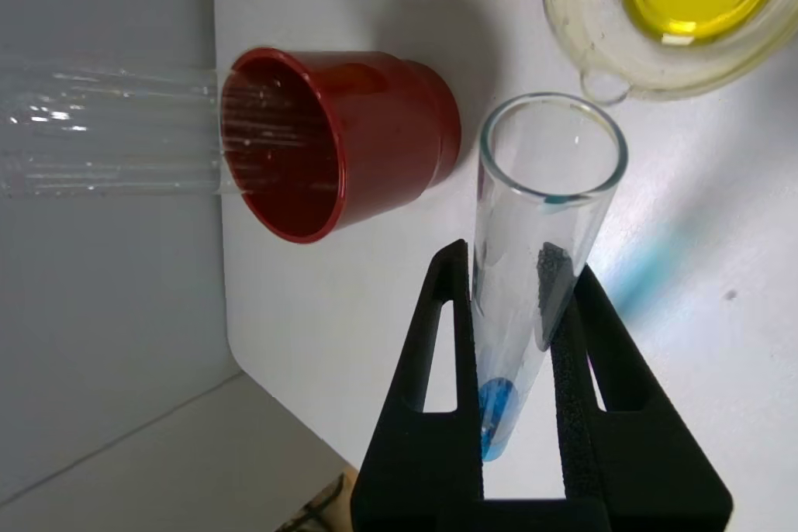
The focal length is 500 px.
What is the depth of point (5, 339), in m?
0.346
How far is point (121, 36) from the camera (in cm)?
32.1
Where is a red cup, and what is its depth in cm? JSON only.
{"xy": [358, 107], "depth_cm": 20.3}
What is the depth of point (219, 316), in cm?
50.1
